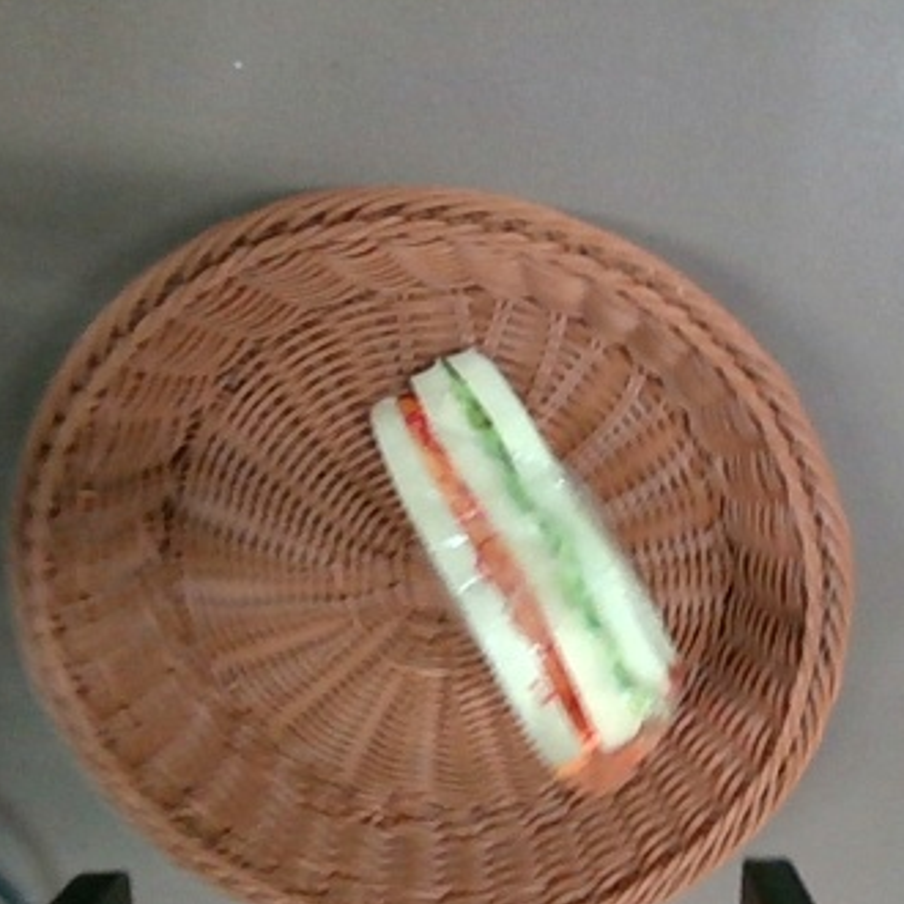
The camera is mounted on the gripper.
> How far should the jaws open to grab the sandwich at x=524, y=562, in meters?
0.051 meters
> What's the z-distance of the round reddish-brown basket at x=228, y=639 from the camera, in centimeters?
42.3 centimeters
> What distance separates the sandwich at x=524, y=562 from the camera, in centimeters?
32.4 centimeters
